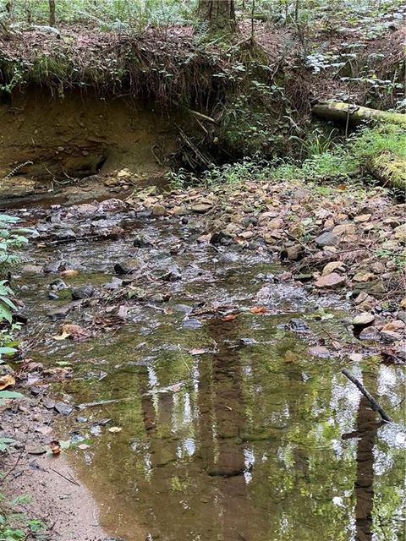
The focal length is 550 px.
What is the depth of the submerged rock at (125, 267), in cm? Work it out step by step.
Opposite edges: (113, 268), (137, 266)
Physical size ≈ 21.4 cm
Apparent size = √((137 − 113)² + (268 − 266)²) = 24 px
Distance from the camera = focal length × physical size / apparent size = 550 × 21.4 / 24 = 490.4 cm
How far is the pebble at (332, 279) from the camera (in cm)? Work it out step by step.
Opposite edges: (314, 282), (345, 281)
Physical size ≈ 24.0 cm
Apparent size = √((345 − 314)² + (282 − 281)²) = 31 px
Distance from the camera = focal length × physical size / apparent size = 550 × 24.0 / 31 = 425.8 cm
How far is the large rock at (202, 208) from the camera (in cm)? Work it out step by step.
Opposite edges: (191, 208), (212, 208)
Physical size ≈ 26.8 cm
Apparent size = 212 − 191 = 21 px
Distance from the camera = focal length × physical size / apparent size = 550 × 26.8 / 21 = 701.9 cm
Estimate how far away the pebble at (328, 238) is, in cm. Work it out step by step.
Opposite edges: (314, 240), (338, 237)
Physical size ≈ 22.0 cm
Apparent size = √((338 − 314)² + (240 − 237)²) = 24 px
Distance from the camera = focal length × physical size / apparent size = 550 × 22.0 / 24 = 504.2 cm
